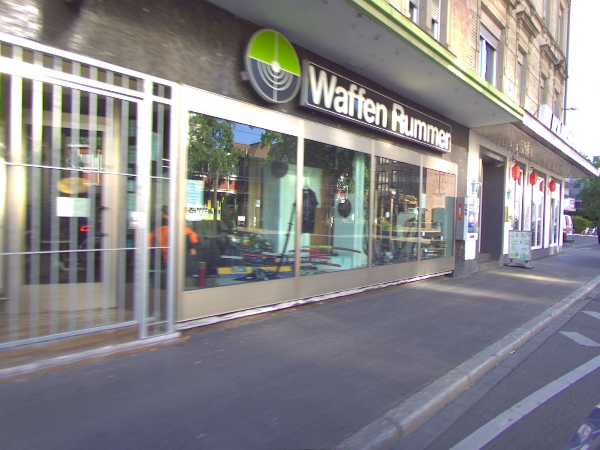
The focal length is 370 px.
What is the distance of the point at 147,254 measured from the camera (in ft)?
12.7

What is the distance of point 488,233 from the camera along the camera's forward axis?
11.9 meters

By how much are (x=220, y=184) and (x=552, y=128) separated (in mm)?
9304

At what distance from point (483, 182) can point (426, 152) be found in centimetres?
533

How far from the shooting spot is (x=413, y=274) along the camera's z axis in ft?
24.8

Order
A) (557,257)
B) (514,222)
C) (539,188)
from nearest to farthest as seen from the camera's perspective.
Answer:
(514,222) → (557,257) → (539,188)

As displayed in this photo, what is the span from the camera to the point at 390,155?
6862mm

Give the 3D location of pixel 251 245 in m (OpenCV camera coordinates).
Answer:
(-0.79, 0.31, 6.04)

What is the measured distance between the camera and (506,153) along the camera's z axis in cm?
1135

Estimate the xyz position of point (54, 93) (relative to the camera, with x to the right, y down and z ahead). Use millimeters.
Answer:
(-2166, -1112, 3321)

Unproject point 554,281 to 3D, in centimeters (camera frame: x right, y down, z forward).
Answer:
(608, 130, 876)

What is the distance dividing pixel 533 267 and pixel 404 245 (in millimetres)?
5065

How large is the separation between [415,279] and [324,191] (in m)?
2.92

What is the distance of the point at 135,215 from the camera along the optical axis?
11.9 feet

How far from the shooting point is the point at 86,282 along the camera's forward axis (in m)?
4.36

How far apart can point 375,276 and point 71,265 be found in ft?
15.2

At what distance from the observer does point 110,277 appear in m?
4.45

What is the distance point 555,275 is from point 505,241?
7.47 ft

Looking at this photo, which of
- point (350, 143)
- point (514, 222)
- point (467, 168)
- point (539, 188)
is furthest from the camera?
point (539, 188)

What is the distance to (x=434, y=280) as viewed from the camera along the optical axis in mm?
8215

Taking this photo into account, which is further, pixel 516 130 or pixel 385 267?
pixel 516 130

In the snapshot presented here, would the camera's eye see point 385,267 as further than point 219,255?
Yes

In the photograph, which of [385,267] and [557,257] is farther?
[557,257]
